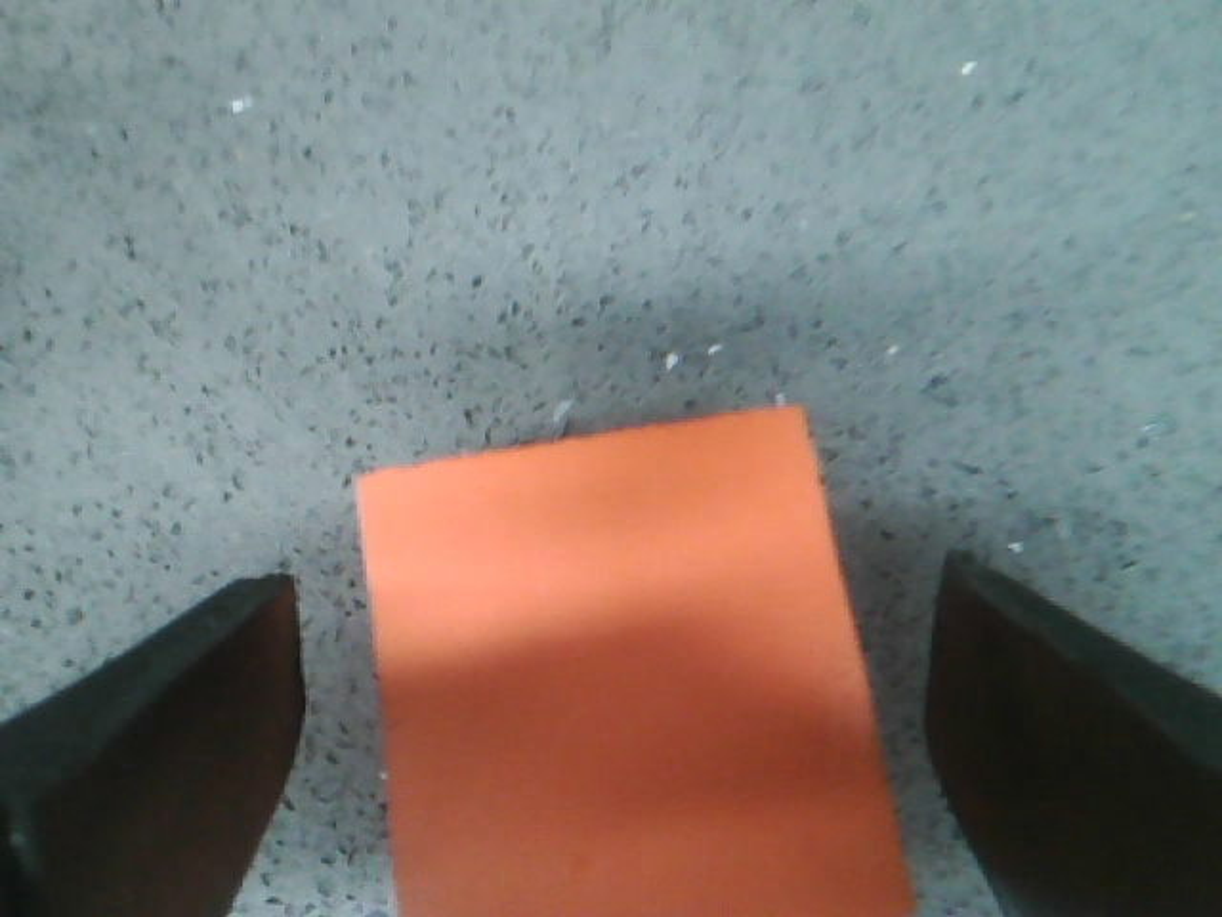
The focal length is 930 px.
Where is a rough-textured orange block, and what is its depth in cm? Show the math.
Location: (625, 688)
Endpoints: (385, 731), (861, 658)
Size in pixels = √((861 - 385)² + (731 - 658)²) = 482 px
Physical size ≈ 5.7 cm
Depth = focal length × physical size / size in pixels = 930 × 5.7 / 482 = 11.0 cm
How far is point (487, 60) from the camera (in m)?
0.206
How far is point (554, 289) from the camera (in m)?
0.191
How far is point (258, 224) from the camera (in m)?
0.192
